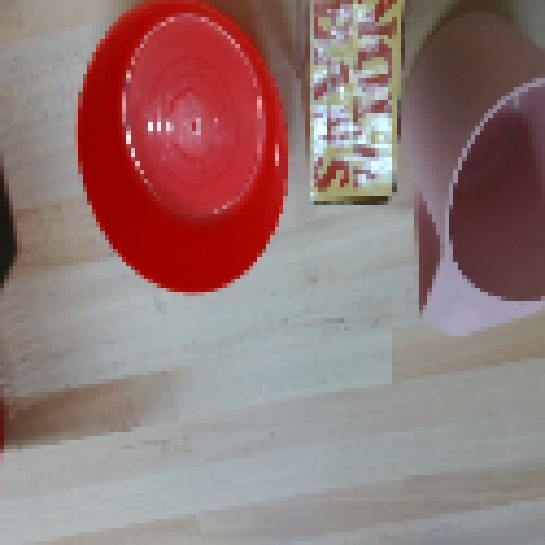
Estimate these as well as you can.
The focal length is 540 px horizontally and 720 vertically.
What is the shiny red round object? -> It looks like an upside-down bowl.
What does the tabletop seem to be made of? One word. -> Wood
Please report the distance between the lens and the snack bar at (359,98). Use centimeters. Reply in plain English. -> Somewhere near 20.2 cm.
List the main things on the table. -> Red bowl, gold-and-red package, pink container
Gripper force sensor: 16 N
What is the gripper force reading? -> The gripper force sensor reads 16 N.
